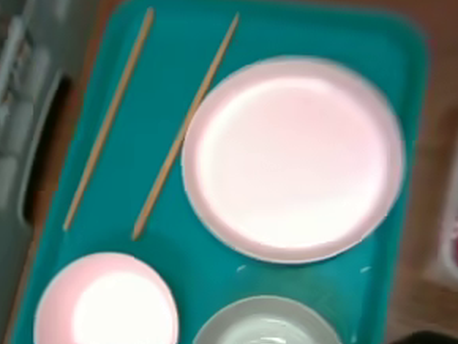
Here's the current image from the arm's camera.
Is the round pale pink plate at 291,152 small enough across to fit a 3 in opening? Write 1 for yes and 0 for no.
0
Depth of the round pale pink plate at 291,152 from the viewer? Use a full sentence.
The range from the camera to the round pale pink plate at 291,152 is 46.1 cm.
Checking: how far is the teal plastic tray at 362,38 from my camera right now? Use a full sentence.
The teal plastic tray at 362,38 lies at roughly 48.0 cm from the camera.
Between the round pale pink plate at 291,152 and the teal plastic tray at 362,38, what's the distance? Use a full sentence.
The segment joining the round pale pink plate at 291,152 and the teal plastic tray at 362,38 has a length of 13.3 cm.
